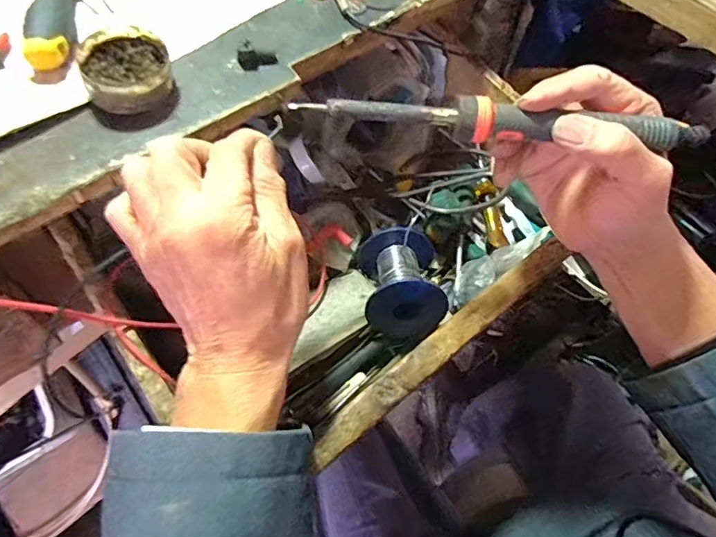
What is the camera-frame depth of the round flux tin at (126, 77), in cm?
33.0
